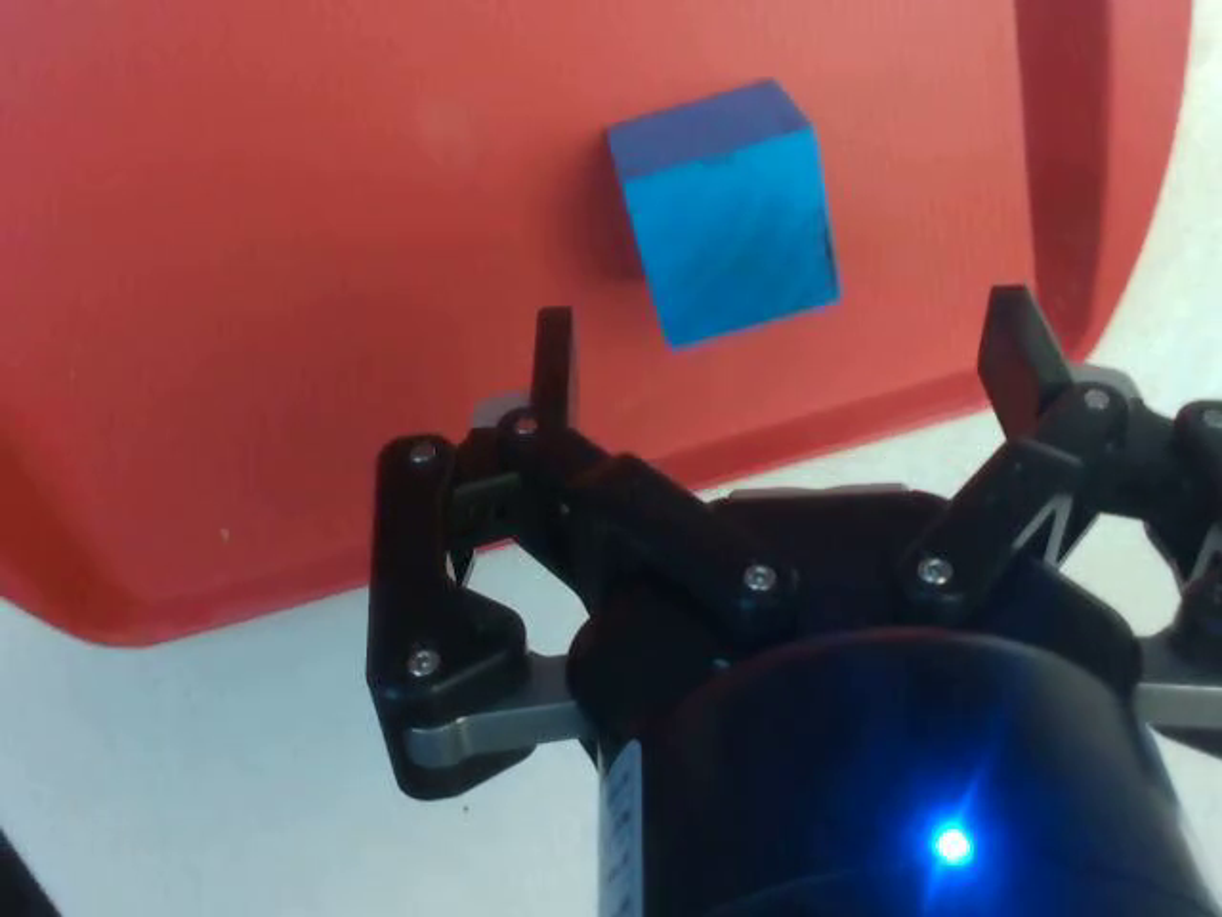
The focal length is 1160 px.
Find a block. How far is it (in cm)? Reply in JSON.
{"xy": [726, 213], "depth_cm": 29.5}
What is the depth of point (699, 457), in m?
0.392
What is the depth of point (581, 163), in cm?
33.5
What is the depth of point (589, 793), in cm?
48.2
